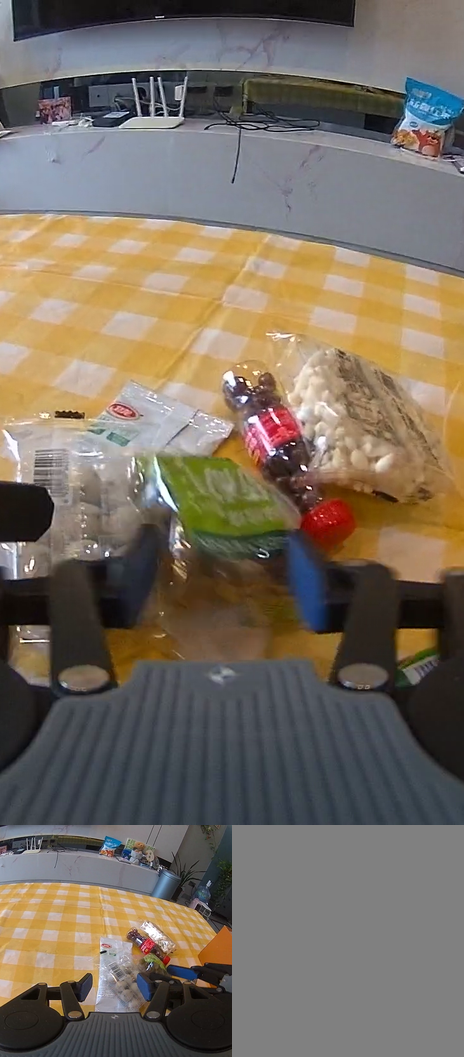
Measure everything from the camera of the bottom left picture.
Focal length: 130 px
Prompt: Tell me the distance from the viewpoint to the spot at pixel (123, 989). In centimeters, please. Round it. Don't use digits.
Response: seventeen centimetres

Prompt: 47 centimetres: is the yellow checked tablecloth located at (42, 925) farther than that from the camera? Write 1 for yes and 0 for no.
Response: 0

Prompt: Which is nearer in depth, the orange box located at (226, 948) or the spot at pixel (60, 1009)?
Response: the spot at pixel (60, 1009)

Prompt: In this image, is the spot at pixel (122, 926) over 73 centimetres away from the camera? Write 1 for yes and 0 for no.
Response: 0

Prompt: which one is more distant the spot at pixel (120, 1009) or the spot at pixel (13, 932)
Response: the spot at pixel (13, 932)

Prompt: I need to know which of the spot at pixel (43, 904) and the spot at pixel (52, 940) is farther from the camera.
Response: the spot at pixel (43, 904)

